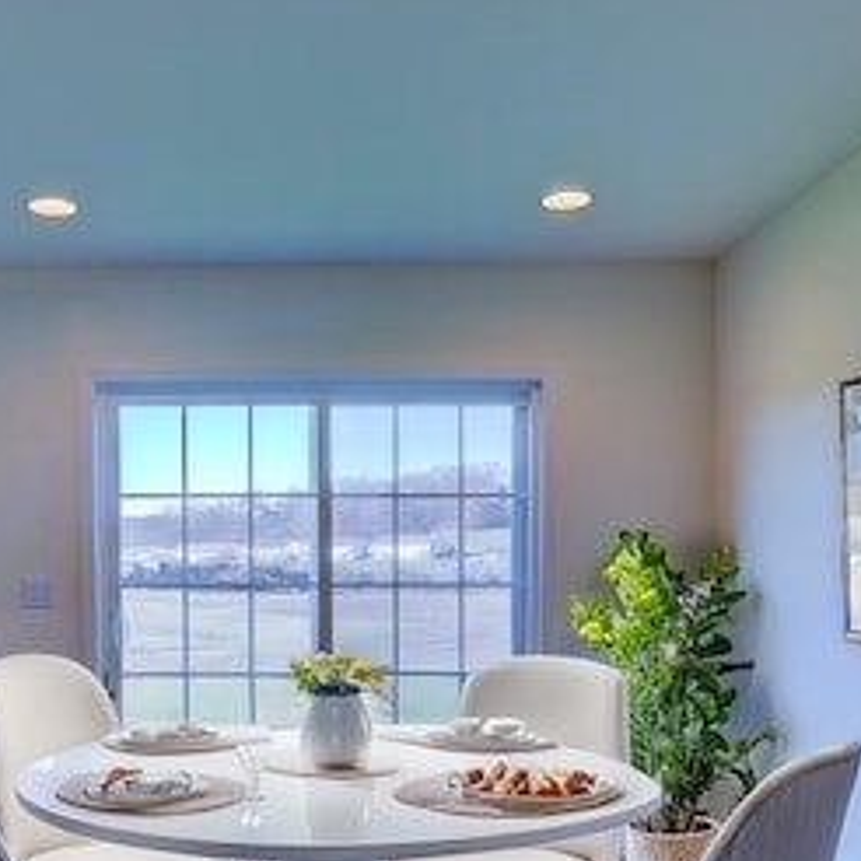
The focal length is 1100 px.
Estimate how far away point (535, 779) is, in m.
2.009
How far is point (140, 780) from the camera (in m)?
1.999
